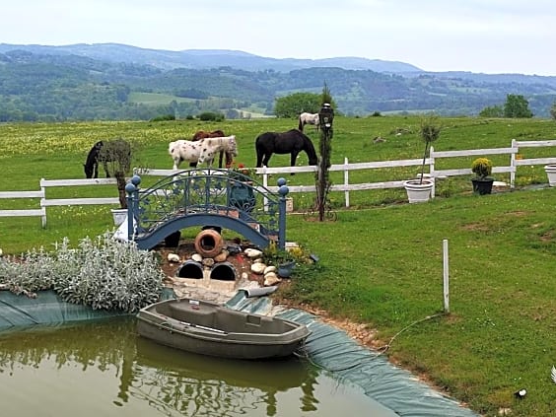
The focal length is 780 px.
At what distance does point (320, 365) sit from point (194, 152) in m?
11.1

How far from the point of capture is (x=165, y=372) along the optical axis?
10.5 metres

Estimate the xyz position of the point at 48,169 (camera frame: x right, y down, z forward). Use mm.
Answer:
(-7611, -1311, 25373)

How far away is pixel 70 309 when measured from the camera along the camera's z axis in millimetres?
12257

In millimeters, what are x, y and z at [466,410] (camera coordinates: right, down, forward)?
(2095, 2250, 8810)

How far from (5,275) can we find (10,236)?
3385 mm

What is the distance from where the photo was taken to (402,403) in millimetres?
9284

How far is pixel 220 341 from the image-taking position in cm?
1070

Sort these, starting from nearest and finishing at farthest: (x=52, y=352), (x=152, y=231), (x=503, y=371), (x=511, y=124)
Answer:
1. (x=503, y=371)
2. (x=52, y=352)
3. (x=152, y=231)
4. (x=511, y=124)

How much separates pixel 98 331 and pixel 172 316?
120cm

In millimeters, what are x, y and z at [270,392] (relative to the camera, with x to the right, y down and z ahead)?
(-96, 2342, 9883)

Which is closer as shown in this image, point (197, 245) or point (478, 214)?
point (197, 245)

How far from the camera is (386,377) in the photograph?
32.5 feet

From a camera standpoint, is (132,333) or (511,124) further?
(511,124)

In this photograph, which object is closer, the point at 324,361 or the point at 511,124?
the point at 324,361

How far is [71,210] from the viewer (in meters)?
18.6

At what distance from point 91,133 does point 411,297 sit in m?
26.8

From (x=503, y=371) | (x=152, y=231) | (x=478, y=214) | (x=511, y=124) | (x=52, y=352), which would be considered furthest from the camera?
(x=511, y=124)

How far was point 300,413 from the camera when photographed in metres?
9.28

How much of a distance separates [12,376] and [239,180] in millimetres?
5438

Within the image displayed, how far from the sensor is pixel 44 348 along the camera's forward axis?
1116 cm

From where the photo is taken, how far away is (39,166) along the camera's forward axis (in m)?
26.2

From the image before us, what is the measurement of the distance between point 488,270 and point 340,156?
13.6m
